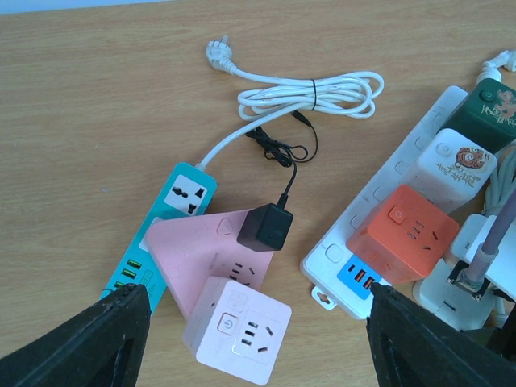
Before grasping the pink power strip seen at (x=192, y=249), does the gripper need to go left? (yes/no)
Yes
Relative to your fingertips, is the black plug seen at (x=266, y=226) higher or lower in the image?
In the image, the black plug seen at (x=266, y=226) appears higher than the fingertips.
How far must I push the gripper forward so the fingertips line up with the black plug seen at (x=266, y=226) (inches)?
Estimated 5.9in.
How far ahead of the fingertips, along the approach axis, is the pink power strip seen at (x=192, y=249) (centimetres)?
Estimated 15.9cm.
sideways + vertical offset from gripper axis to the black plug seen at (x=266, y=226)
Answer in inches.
It's 0.2in right and 2.6in down in the gripper's frame.
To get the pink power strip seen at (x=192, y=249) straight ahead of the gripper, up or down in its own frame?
Shift down.
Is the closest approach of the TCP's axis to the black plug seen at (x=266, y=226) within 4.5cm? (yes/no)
No
